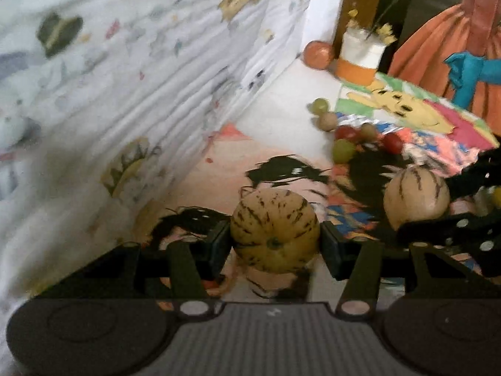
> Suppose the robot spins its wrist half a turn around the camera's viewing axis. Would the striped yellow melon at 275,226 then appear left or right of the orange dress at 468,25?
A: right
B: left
A
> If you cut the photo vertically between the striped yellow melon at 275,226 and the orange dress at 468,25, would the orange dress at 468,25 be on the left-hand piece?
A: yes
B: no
B
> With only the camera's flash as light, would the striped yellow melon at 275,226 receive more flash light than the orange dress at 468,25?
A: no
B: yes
B
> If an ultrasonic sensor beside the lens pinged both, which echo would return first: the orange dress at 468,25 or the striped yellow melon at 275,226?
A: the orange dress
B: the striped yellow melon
B
